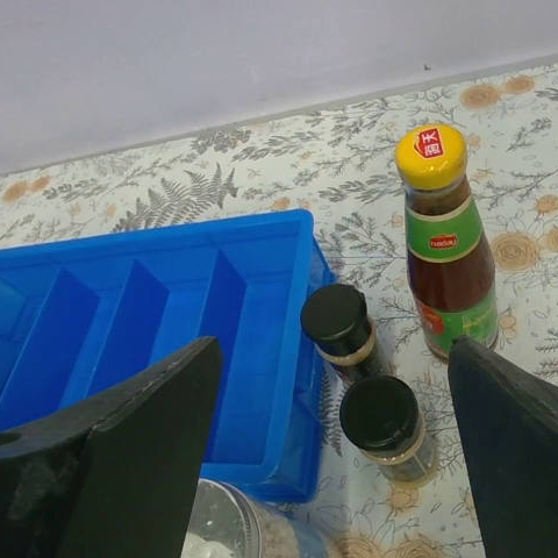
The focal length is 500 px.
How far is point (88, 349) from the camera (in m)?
0.471
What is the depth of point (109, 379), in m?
0.397
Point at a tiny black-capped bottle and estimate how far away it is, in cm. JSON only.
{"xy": [338, 326], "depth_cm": 29.2}
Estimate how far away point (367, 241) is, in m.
0.460
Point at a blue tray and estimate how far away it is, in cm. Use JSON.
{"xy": [64, 313], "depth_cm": 46.0}
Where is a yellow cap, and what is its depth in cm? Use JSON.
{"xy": [430, 151], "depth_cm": 22.9}
